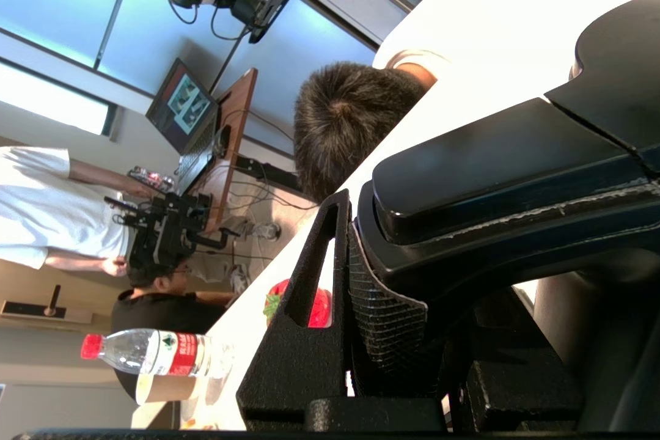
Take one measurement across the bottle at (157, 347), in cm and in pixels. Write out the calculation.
Physical span ≈ 6.4 cm
Edges: (156, 374), (158, 330)
Span in the image = sqrt((158 - 156)^2 + (374 - 330)^2) = 44 px
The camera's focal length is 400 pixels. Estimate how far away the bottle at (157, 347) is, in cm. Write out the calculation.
Depth = focal length * physical span / span in the image = 400 * 6.4 / 44 = 58.2 cm
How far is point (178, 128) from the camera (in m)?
1.466
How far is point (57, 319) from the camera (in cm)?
195.7
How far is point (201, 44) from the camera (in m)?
1.422
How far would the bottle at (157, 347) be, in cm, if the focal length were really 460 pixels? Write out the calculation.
Depth = focal length * physical span / span in the image = 460 * 6.4 / 44 = 66.9 cm
